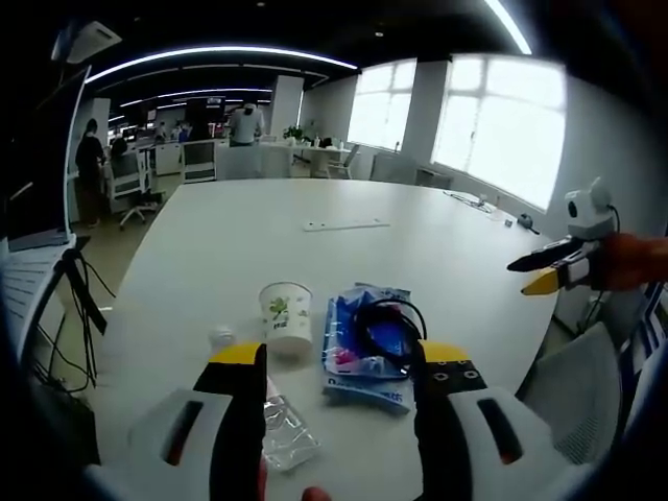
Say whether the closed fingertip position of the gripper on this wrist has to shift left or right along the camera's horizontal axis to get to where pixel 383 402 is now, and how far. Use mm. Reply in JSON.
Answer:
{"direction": "right", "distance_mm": 48}

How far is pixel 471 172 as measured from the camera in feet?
7.823

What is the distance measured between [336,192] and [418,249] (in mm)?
518

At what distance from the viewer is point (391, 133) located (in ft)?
11.448

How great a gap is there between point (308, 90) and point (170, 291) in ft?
24.904

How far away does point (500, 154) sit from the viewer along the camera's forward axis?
1.964 meters

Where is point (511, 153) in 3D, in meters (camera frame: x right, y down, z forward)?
(2.013, -1.118, 1.829)

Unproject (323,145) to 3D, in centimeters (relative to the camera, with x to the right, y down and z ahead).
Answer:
(-32.2, -183.5, 360.7)

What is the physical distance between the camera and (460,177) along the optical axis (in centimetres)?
248.9

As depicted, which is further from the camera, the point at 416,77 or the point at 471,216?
the point at 416,77

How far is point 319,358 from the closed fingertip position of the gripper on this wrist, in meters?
0.162

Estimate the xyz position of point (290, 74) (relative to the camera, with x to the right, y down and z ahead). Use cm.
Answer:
(-142.8, -492.9, 466.9)

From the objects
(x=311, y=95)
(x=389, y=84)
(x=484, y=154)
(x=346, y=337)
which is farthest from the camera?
(x=311, y=95)

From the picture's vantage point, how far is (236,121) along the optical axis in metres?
2.206

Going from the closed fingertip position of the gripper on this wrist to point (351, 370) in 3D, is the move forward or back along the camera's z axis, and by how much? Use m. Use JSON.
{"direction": "forward", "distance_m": 0.096}

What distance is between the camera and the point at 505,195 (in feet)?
6.497

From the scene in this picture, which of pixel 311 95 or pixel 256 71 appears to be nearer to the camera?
pixel 256 71

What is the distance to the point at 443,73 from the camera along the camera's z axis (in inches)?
87.15

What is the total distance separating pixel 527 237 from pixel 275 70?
652.2 centimetres

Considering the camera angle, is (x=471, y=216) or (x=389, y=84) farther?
(x=389, y=84)

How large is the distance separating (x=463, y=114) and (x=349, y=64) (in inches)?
120.90

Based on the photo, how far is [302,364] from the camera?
0.244m

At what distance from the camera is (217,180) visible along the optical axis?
983 mm

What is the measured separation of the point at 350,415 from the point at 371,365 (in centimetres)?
6.5

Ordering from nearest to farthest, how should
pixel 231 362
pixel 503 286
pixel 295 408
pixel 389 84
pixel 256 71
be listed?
1. pixel 231 362
2. pixel 295 408
3. pixel 503 286
4. pixel 389 84
5. pixel 256 71

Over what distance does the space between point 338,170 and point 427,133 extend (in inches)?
58.39

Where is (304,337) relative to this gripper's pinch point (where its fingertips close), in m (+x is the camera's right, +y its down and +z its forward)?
(-0.039, 0.049, 0.105)
